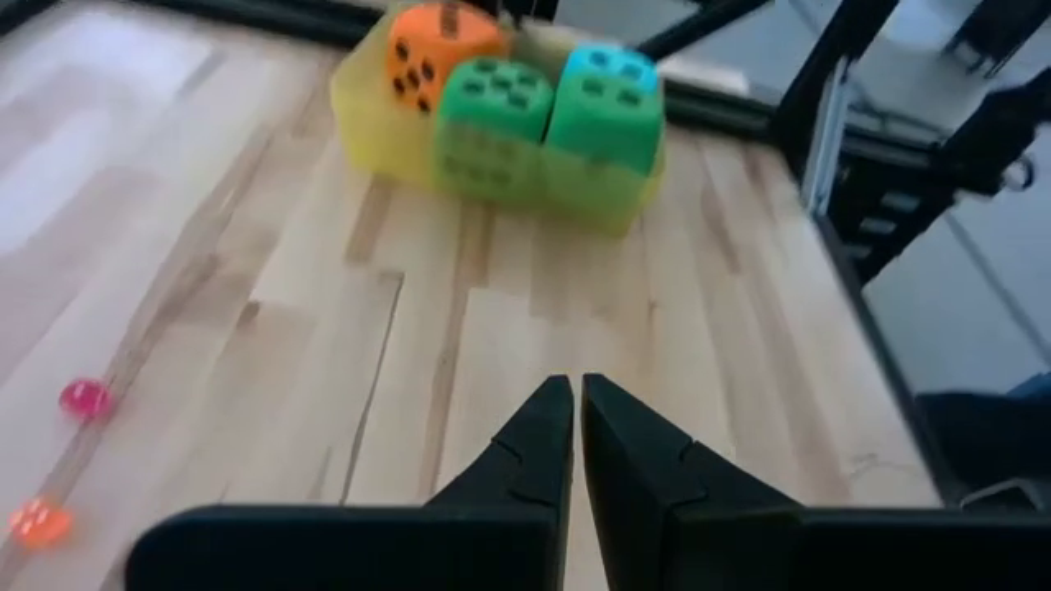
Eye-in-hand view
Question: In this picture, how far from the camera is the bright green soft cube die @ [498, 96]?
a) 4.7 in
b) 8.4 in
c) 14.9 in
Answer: c

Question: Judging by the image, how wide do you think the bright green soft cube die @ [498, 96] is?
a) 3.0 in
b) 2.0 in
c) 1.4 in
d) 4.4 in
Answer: a

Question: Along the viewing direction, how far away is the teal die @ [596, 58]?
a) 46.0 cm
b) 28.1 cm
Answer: a

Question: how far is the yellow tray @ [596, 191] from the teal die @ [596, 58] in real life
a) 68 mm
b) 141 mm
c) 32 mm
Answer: b

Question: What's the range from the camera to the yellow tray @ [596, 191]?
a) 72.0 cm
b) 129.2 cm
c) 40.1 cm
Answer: c

